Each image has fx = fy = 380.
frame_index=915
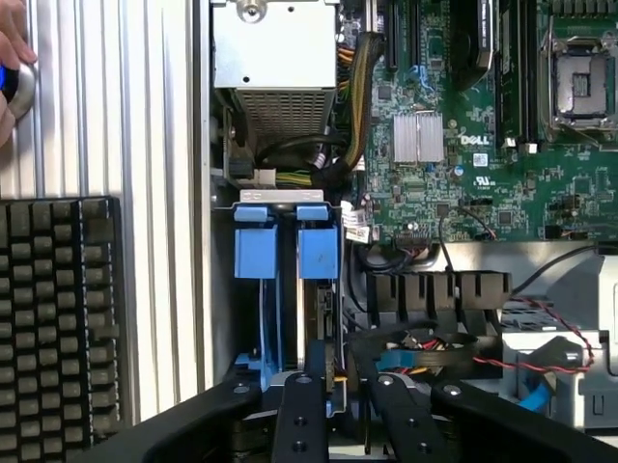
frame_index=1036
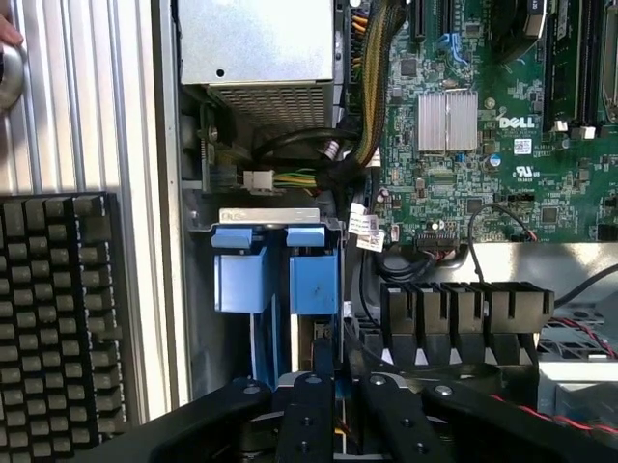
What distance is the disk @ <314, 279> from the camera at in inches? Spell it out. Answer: seven inches
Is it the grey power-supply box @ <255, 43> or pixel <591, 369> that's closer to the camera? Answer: the grey power-supply box @ <255, 43>
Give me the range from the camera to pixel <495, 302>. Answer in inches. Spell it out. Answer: nine inches
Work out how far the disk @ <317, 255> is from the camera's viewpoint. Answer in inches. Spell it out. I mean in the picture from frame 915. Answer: eight inches
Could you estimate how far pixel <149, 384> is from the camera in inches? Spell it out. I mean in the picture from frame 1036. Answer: fourteen inches
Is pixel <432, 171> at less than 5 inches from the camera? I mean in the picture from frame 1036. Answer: nope
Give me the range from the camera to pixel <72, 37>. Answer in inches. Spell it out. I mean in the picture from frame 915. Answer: fourteen inches
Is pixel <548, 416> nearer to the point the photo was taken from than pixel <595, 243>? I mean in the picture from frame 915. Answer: yep
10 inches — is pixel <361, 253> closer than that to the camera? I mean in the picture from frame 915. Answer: nope
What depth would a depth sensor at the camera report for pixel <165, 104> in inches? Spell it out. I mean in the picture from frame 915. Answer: fourteen inches
